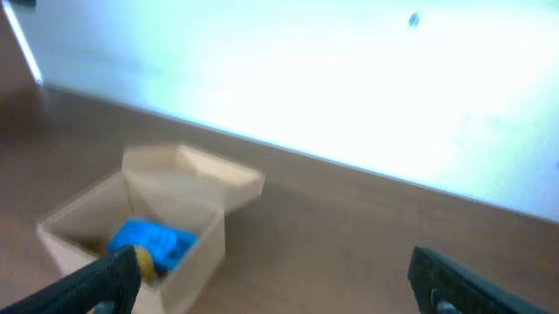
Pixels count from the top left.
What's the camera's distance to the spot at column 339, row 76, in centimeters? Roughly 60.3 cm
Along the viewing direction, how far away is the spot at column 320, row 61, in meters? Roughly 0.599 m
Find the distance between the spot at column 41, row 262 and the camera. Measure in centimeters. Roughly 41.8 cm
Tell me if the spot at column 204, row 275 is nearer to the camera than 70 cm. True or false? True
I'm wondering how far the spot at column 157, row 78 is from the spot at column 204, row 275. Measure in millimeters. Roughly 570 mm
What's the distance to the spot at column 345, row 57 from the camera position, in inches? Roughly 22.8 in
